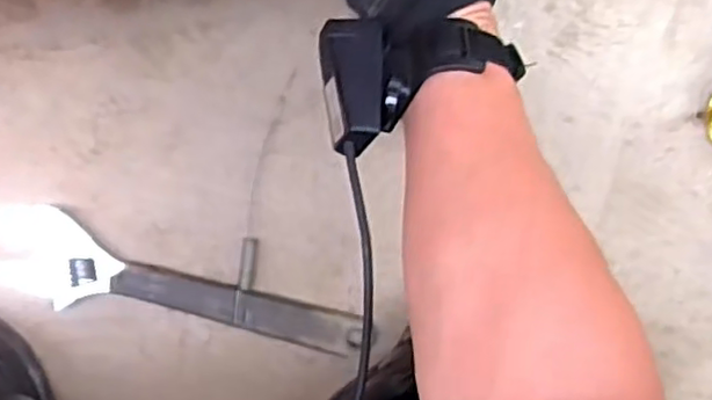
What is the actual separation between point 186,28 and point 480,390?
0.42 meters

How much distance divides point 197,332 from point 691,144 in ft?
1.46

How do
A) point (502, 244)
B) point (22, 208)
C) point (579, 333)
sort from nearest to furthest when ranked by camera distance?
point (579, 333), point (502, 244), point (22, 208)

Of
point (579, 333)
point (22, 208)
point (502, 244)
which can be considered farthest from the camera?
point (22, 208)

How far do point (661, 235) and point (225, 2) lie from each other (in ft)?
1.35

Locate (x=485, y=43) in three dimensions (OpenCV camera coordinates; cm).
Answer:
(6.9, -8.3, 40.4)

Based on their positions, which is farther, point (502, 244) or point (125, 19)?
point (125, 19)

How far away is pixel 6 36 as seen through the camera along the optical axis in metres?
0.60

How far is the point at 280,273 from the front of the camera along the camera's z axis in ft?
2.02

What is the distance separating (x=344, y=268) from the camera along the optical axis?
619 millimetres

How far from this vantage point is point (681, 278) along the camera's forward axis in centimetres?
63.4

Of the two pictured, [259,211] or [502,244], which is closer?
[502,244]

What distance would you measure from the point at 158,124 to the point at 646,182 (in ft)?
1.34

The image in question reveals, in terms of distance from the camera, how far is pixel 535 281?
29.5cm

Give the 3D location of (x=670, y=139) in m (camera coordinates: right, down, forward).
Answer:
(0.269, -0.051, 0.633)

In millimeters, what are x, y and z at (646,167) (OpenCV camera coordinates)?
(248, -28, 632)

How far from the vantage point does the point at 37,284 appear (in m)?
0.59

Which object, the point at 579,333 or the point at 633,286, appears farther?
the point at 633,286

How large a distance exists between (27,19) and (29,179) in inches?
4.81

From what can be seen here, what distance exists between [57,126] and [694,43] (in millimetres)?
523

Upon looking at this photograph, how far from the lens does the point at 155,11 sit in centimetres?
60.2

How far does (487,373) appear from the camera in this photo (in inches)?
11.11

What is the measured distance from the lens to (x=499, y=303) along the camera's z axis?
0.29 metres
